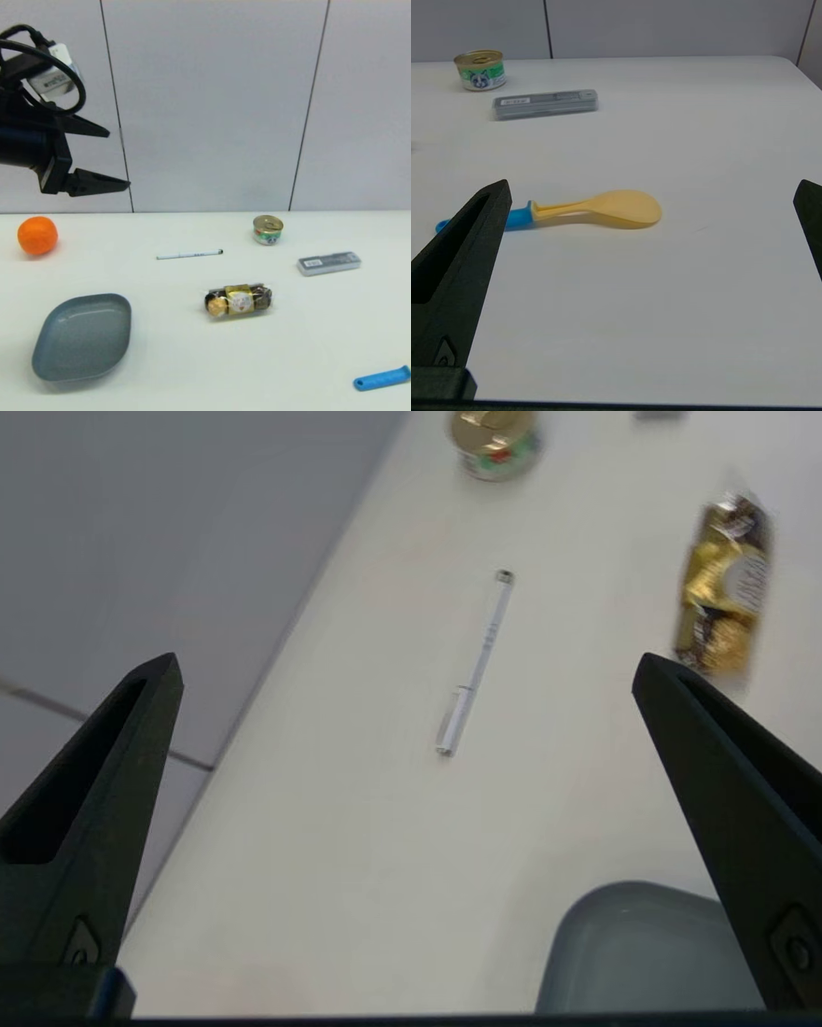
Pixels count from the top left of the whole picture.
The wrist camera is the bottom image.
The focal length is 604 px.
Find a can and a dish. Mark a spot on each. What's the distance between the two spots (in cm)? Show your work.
Can: pixel (496, 428), depth ≈ 43.9 cm
Dish: pixel (638, 953), depth ≈ 31.5 cm
Gap across the image ≈ 33.5 cm
Depth gap = 43.9 − 31.5 = 12.4 cm
Distance = √(gap across the image² + depth gap²) = √(33.5² + 12.4²) = 35.7 cm
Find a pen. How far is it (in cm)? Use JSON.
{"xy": [476, 666], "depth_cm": 41.6}
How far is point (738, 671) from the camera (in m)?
0.349
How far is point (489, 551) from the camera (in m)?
0.445
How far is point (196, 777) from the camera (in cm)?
45.9
